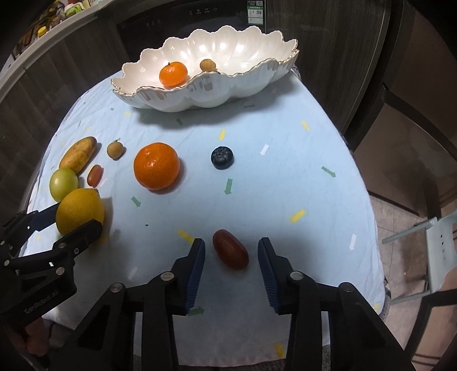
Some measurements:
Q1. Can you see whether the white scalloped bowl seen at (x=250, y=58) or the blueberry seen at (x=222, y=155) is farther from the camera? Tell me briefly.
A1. It's the white scalloped bowl.

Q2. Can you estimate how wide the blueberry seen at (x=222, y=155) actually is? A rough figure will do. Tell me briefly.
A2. I'd put it at 2 centimeters.

